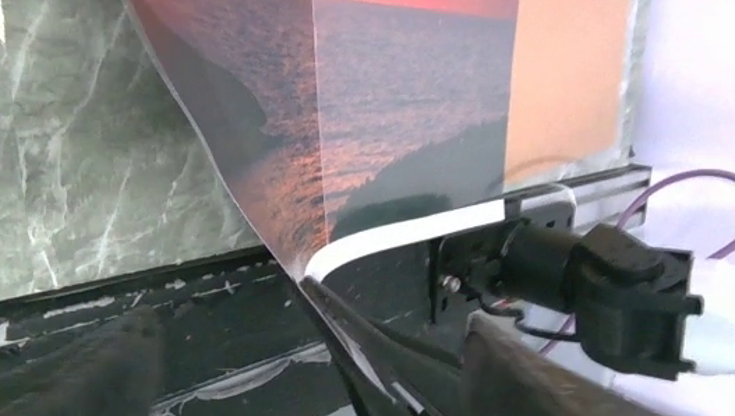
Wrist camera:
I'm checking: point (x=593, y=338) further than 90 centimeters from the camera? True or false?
false
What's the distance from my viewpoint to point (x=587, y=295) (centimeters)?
That's 42 centimeters.
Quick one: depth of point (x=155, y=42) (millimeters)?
Approximately 262 millimeters.
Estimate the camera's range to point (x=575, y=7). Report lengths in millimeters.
514 millimeters.
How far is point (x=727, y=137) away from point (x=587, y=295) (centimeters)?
34 centimeters
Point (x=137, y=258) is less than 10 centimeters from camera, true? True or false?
false
